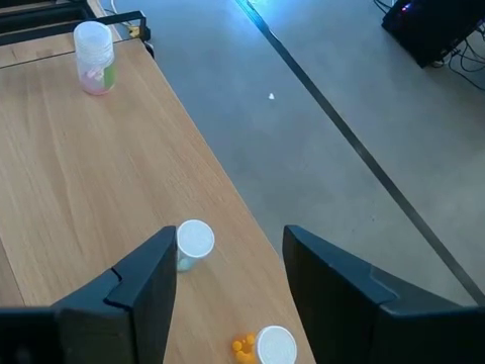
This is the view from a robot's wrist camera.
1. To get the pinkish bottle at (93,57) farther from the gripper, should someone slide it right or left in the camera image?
left
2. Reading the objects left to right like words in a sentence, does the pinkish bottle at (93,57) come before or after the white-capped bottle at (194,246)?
before
